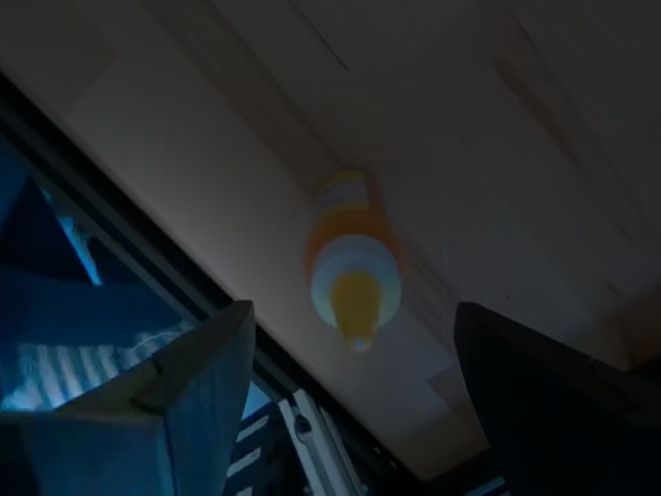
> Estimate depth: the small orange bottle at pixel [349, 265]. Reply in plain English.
Along the camera's viewing axis, the small orange bottle at pixel [349, 265] is 13.7 centimeters out.
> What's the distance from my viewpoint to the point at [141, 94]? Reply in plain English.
The depth of the point at [141, 94] is 20.6 centimeters.
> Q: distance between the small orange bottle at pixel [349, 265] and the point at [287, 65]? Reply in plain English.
Going straight from the small orange bottle at pixel [349, 265] to the point at [287, 65] covers 11.0 centimeters.
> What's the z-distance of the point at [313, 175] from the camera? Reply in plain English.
The depth of the point at [313, 175] is 21.9 centimeters.
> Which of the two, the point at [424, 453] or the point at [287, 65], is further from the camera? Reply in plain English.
In this photo, of the point at [424, 453] and the point at [287, 65], the more distant one is the point at [424, 453].
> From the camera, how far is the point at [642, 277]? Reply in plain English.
The range from the camera to the point at [642, 277] is 23.4 centimeters.
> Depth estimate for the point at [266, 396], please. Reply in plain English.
The camera's distance to the point at [266, 396] comes out to 25.8 centimeters.
